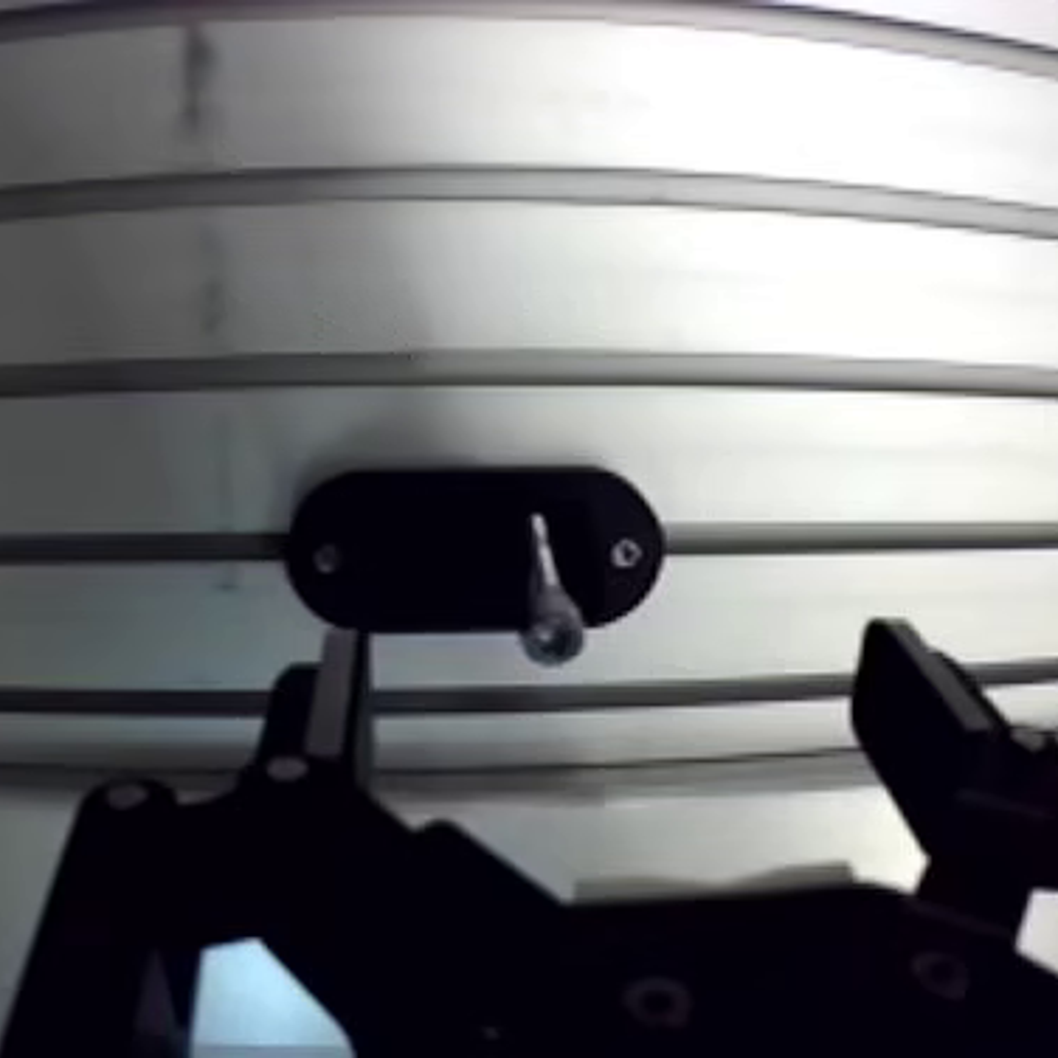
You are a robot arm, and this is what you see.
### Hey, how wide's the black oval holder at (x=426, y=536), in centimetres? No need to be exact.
4 centimetres

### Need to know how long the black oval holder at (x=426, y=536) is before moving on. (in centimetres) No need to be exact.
11 centimetres

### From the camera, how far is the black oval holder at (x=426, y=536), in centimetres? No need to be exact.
29 centimetres

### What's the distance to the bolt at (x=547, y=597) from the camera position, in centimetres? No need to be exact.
26 centimetres

